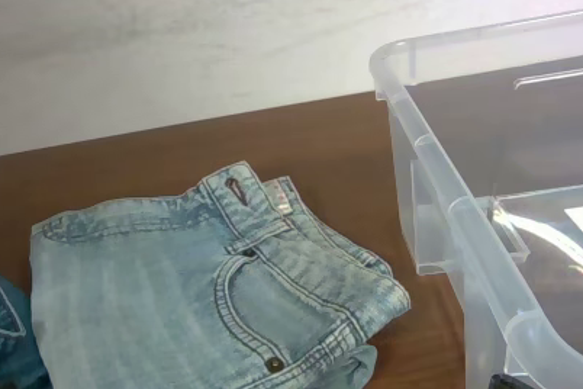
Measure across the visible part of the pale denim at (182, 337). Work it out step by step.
True size ≈ 20.3 cm
Edges: (51, 374), (392, 278)
Apparent size = √((392 − 51)² + (374 − 278)²) = 354 px
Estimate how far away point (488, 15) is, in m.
0.539
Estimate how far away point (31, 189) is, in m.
0.557
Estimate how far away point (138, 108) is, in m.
0.615
